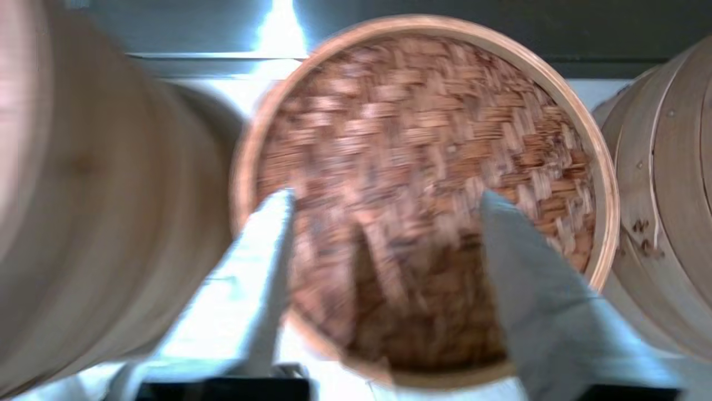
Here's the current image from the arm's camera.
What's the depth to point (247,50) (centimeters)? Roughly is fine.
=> It's 38 cm away.
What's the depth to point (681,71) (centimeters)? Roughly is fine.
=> It's 21 cm away.
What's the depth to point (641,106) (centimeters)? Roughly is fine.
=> It's 23 cm away.
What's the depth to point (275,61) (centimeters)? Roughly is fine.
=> It's 38 cm away.
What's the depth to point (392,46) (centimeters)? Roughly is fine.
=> It's 27 cm away.
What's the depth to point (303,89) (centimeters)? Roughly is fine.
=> It's 26 cm away.
